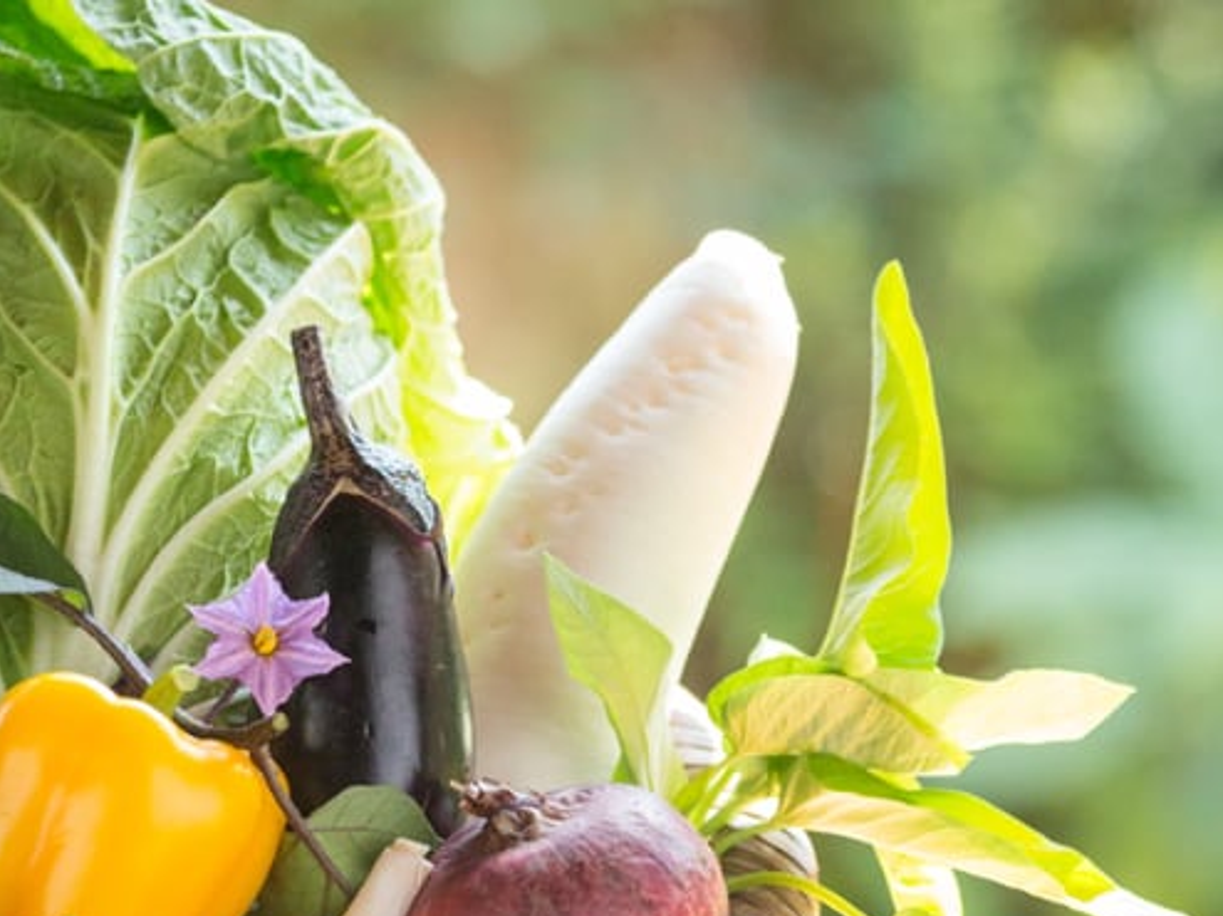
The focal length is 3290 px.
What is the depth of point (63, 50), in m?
1.012
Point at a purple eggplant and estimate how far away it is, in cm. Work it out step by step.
Location: (372, 615)
Endpoints: (313, 328), (441, 833)
Apparent size = √((441 − 313)² + (833 − 328)²) = 521 px
True size ≈ 14.7 cm
Distance = focal length × true size / apparent size = 3290 × 14.7 / 521 = 92.8 cm
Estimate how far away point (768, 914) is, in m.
0.945
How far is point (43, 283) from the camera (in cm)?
100.2
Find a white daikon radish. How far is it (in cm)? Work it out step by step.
Location: (627, 503)
Endpoints: (484, 776), (761, 246)
Apparent size = √((761 − 484)² + (776 − 246)²) = 598 px
True size ≈ 18.4 cm
Distance = focal length × true size / apparent size = 3290 × 18.4 / 598 = 101.2 cm
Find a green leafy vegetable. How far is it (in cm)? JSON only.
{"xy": [880, 771], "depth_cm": 95.3}
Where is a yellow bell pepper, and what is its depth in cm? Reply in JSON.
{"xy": [105, 835], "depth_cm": 88.1}
